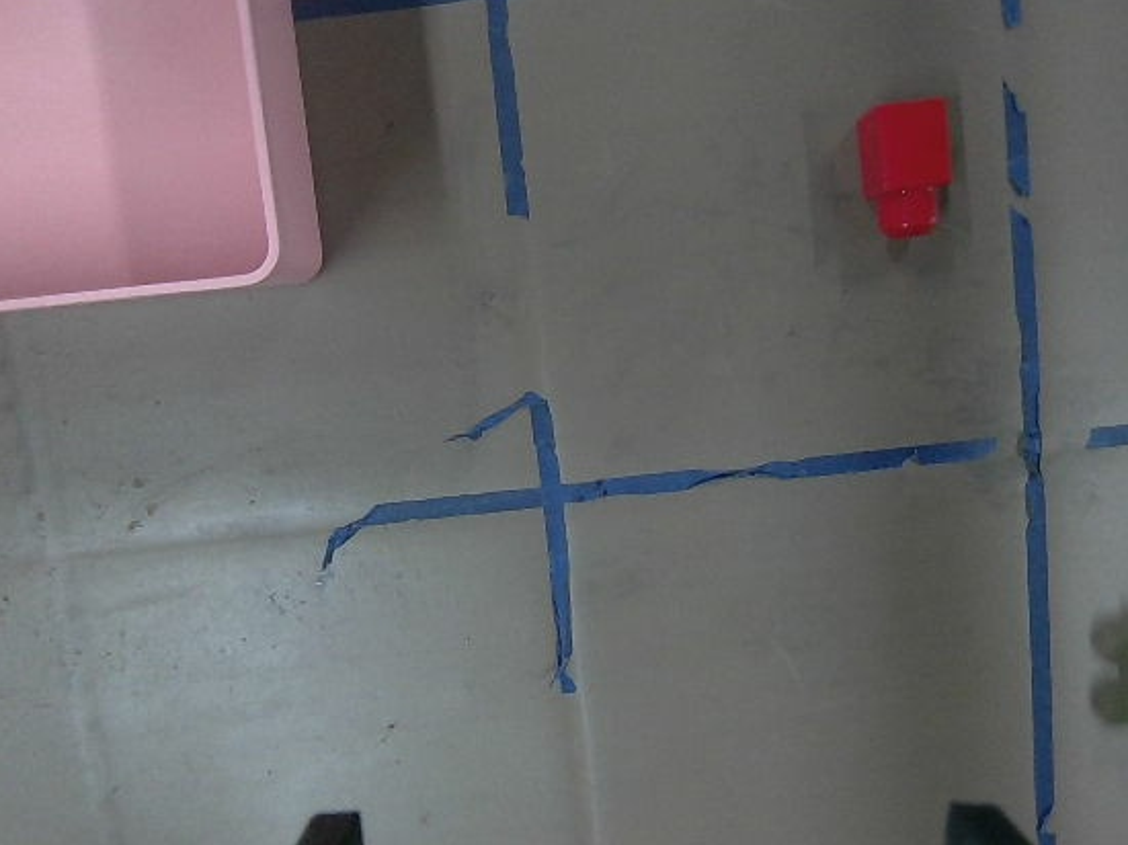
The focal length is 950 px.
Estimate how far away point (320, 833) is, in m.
0.138
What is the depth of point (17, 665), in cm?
48.1
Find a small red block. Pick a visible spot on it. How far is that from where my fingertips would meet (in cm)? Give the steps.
Where the fingertips would meet: pixel (648, 829), depth ≈ 16.0 cm
Small red block: pixel (905, 138), depth ≈ 41.7 cm
Forward = object depth − fingertip depth = 41.7 − 16.0 = 25.7 cm
Right of the fingertips ≈ 13.1 cm
Down from the fingertips ≈ -21.0 cm
Straight-line distance = √(forward² + right² + down²) = √(25.7² + 13.1² + (-21.0)²) = 35.7 cm
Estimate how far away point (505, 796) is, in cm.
49.2
